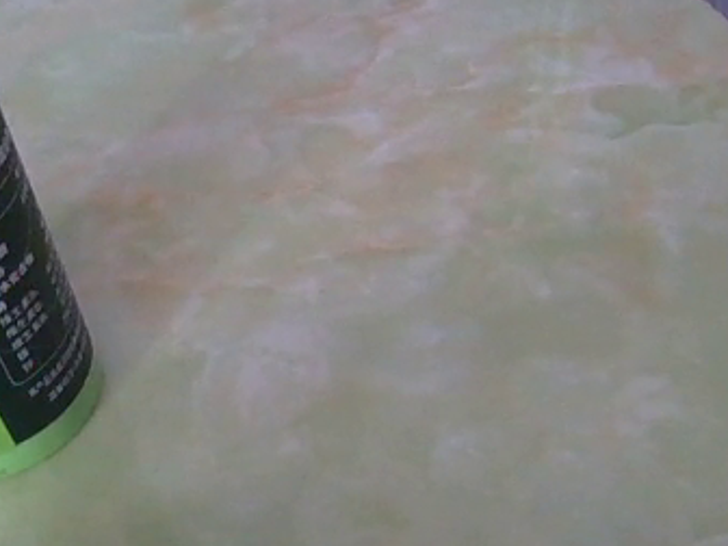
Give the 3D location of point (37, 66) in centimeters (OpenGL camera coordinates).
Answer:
(-11.8, 7.4, -31.5)

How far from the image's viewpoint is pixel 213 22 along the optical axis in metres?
0.335

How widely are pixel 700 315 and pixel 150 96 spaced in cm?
19.5

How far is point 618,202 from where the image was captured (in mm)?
251

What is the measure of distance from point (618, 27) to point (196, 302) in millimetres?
202

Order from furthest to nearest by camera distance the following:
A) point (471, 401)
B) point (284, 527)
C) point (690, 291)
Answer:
point (690, 291)
point (471, 401)
point (284, 527)

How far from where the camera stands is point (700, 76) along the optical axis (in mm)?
300

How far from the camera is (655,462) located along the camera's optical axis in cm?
18.4

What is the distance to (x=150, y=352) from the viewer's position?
0.212 m

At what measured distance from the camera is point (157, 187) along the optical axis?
0.859ft

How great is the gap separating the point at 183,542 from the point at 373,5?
0.238m

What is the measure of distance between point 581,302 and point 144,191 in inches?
5.27

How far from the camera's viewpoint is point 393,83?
0.988 feet

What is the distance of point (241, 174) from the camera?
26.5 centimetres

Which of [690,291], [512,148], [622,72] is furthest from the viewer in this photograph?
[622,72]

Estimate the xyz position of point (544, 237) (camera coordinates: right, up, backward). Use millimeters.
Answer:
(51, 10, -240)

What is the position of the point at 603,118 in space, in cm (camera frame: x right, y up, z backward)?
(7.9, 5.1, -28.2)

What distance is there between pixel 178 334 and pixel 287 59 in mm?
136

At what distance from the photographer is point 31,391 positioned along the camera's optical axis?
17.6 cm

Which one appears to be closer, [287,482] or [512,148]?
[287,482]

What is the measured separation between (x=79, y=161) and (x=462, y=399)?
5.90 inches

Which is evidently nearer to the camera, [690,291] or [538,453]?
[538,453]

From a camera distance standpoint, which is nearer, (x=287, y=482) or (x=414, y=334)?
(x=287, y=482)
